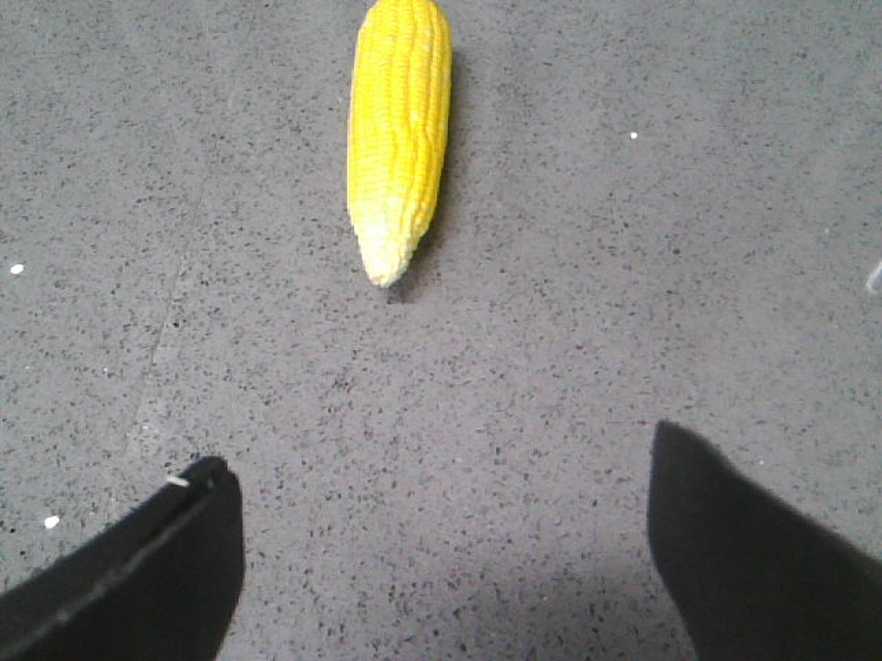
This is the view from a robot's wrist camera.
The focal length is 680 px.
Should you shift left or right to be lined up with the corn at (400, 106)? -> left
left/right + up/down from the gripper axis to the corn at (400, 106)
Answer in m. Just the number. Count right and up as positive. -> (-0.022, 0.050)
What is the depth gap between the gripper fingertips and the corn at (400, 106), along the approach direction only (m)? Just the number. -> 0.236
